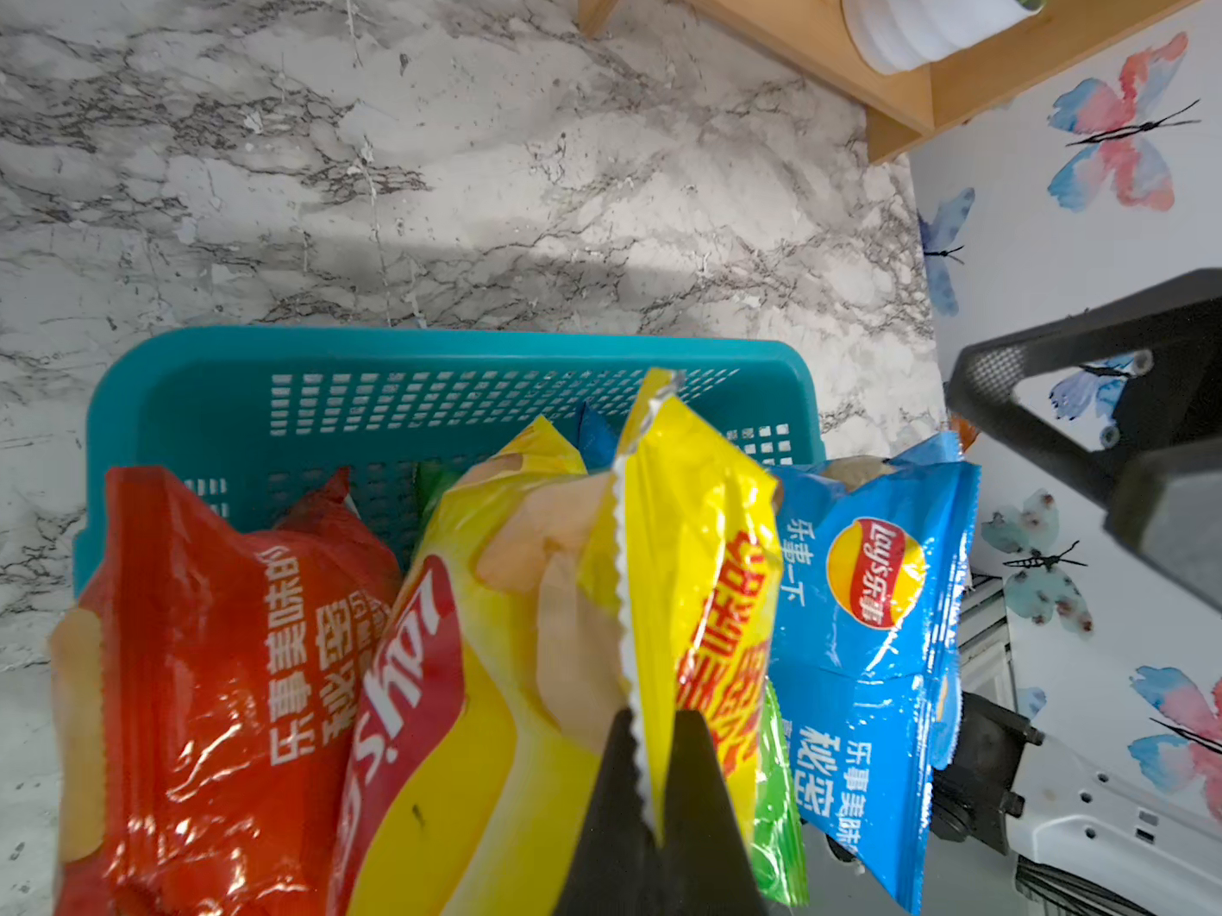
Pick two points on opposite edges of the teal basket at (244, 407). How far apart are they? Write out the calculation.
True size ≈ 34.7 cm
Edge pixels: (87, 465), (813, 391)
Size in pixels = sqrt((813 - 87)^2 + (465 - 391)^2) = 730 px
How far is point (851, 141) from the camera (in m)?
0.618
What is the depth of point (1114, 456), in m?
0.144
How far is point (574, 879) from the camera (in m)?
0.061
